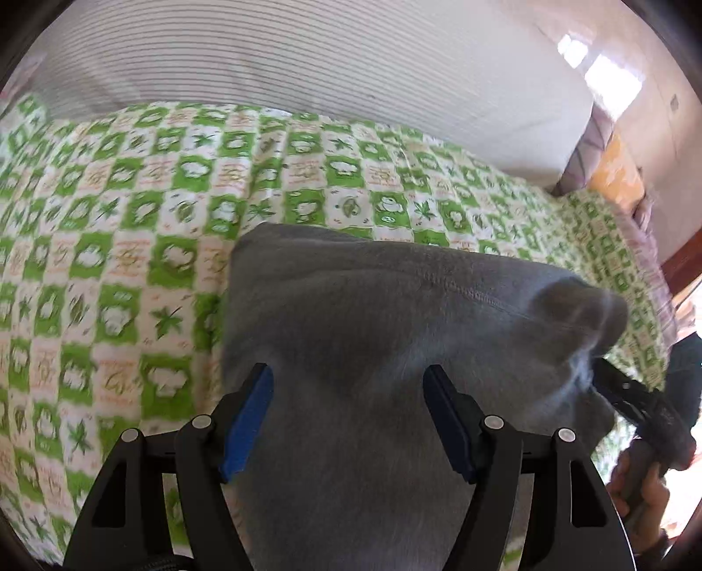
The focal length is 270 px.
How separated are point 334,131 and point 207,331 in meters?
0.248

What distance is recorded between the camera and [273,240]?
155 millimetres

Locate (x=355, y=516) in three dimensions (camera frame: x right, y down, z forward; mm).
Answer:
(4, 104, 96)

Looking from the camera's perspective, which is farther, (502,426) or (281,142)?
(281,142)

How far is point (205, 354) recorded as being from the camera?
0.156 m

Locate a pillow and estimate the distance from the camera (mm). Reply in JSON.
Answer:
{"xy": [307, 66], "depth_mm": 266}

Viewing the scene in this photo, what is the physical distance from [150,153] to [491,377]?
338 millimetres

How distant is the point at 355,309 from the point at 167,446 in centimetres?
9.8

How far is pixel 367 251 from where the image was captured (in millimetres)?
141

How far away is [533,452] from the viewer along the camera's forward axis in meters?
0.058

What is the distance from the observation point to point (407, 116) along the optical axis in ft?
1.181

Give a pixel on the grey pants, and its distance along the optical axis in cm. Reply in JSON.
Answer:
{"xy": [395, 352], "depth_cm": 12.4}

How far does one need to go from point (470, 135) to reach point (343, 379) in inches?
19.08

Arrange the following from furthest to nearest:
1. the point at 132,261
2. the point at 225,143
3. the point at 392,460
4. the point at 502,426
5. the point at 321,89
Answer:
the point at 321,89, the point at 225,143, the point at 132,261, the point at 392,460, the point at 502,426

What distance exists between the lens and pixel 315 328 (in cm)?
12.6

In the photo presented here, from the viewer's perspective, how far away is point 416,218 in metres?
0.248

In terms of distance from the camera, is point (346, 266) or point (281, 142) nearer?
point (346, 266)

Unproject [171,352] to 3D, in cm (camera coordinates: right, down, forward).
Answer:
(-11.3, 3.6, 14.4)

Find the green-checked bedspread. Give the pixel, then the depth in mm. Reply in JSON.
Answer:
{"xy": [132, 229], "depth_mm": 157}

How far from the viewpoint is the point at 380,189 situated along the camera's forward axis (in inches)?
9.76
